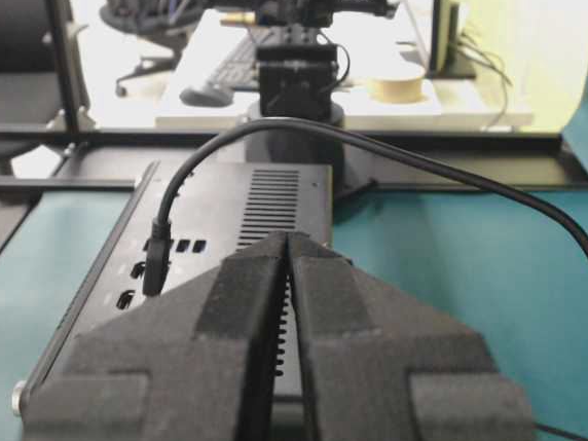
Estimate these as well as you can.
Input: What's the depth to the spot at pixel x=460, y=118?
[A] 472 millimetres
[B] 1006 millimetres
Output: [B] 1006 millimetres
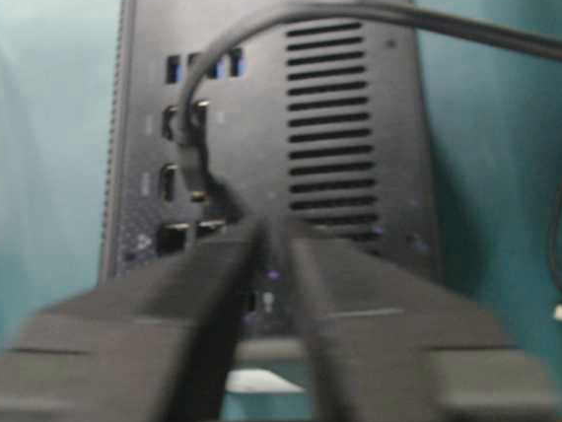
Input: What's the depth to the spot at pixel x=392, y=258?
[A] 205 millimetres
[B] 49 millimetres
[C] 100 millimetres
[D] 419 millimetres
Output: [A] 205 millimetres
